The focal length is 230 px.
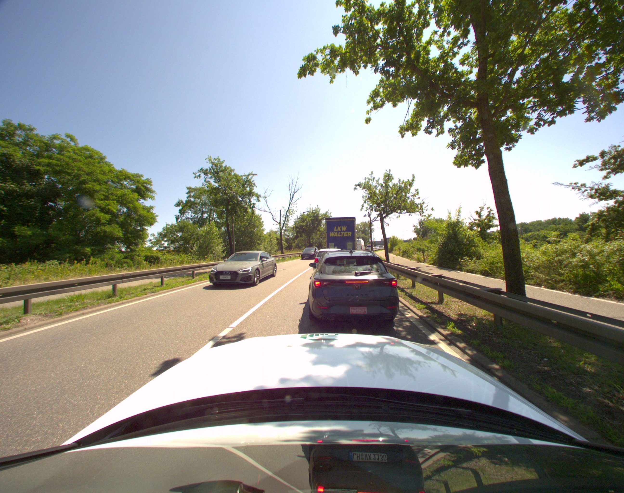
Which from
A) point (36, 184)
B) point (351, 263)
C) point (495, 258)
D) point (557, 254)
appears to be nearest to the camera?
point (351, 263)

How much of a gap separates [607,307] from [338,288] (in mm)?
5559

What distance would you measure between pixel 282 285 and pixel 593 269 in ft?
30.8

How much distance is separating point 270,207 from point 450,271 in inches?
794

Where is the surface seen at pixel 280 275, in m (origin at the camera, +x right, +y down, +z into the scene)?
(-1.98, 1.63, 12.89)

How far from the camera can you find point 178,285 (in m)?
9.03

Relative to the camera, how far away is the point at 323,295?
3983mm

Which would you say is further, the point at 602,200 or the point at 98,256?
the point at 98,256

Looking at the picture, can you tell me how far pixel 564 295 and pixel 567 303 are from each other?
0.80m

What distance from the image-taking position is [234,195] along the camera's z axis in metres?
14.9

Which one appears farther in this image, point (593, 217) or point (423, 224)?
point (423, 224)

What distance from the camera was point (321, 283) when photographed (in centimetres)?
412

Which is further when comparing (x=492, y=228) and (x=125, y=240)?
(x=125, y=240)

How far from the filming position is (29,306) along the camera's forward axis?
5.86m

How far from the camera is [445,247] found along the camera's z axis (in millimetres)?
13051

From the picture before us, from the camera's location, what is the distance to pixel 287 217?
1128 inches

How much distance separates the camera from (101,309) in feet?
18.9

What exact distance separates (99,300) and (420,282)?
8794mm

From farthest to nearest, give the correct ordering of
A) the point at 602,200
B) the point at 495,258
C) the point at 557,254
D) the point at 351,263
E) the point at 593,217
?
the point at 602,200, the point at 593,217, the point at 495,258, the point at 557,254, the point at 351,263

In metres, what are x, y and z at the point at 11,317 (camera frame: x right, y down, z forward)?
(-5.99, 1.41, 4.59)

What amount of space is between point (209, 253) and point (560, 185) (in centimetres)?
2807

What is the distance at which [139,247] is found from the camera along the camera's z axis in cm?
2250

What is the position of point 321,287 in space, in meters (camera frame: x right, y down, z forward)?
(0.09, 0.72, 4.09)
